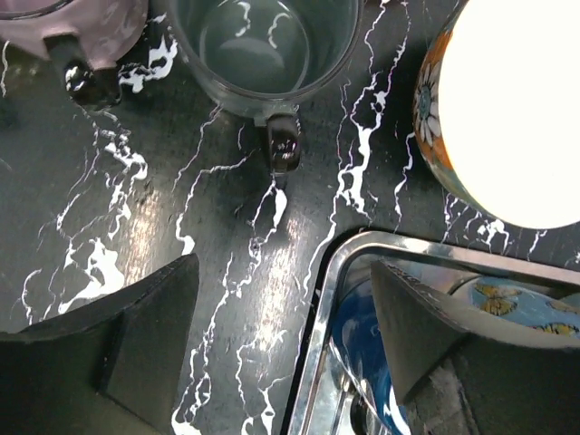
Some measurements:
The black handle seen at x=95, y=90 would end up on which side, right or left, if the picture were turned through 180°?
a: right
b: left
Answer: a: right
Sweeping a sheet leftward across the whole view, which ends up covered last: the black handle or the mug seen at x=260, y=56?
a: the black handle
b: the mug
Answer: a: the black handle
